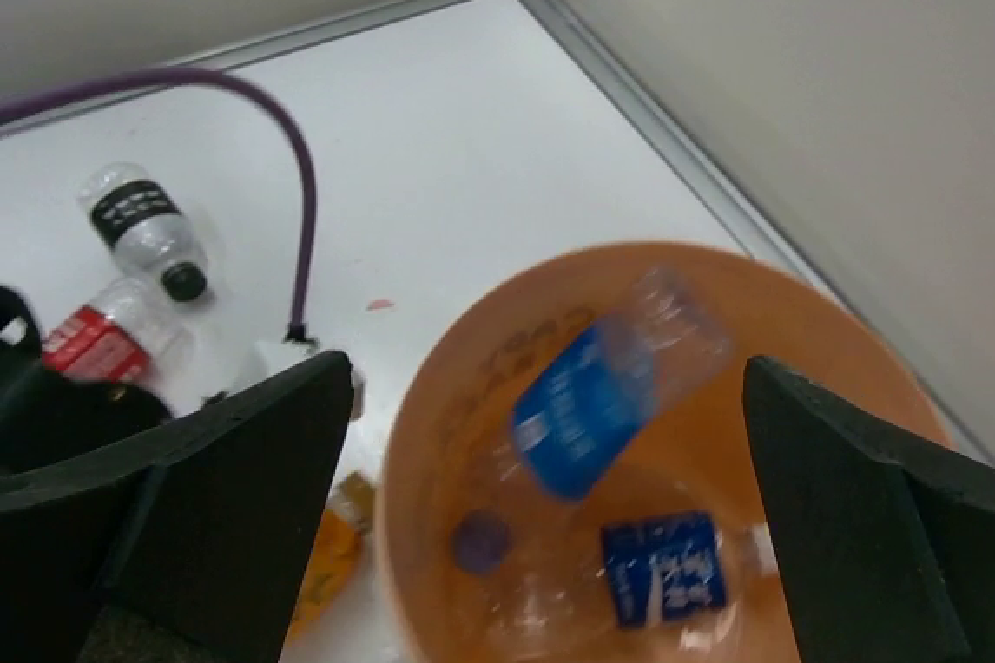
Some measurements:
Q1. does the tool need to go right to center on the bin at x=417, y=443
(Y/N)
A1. N

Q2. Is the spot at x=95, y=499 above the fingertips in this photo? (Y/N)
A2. N.

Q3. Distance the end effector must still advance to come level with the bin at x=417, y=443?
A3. The along-axis distance from the fingertips to the bin at x=417, y=443 works out to 60mm.

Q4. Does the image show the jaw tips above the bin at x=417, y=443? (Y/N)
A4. Y.

